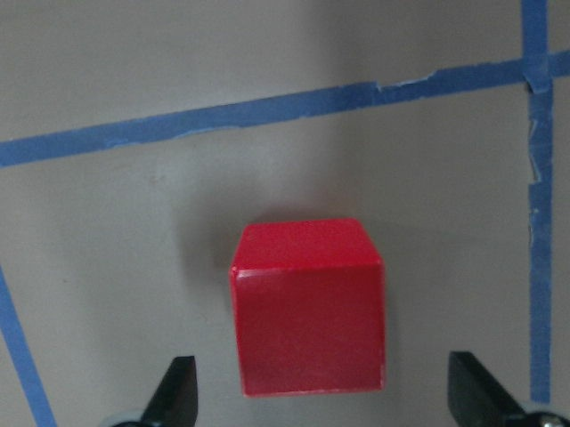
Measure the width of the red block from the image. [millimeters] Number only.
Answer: 48
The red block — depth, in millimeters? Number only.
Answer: 131
